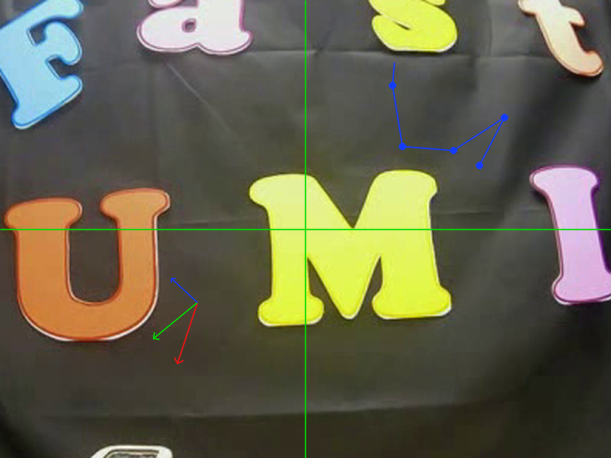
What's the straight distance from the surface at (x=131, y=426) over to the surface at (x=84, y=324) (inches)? That's roughly 8.5 inches.
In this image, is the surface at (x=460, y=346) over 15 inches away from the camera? Yes.
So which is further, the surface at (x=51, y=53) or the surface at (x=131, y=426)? The farther one is the surface at (x=51, y=53).
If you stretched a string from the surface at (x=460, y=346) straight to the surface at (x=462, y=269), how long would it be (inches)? Roughly 5.9 inches in a straight line.
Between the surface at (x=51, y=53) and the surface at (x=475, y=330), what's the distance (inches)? My estimate is 38.6 inches.
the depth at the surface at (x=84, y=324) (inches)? About 29.5 inches from the camera.
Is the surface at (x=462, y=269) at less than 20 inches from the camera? No.
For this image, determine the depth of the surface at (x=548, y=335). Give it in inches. The depth is 32.2 inches.
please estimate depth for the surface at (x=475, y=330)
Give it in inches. The surface at (x=475, y=330) sits about 32.0 inches away.
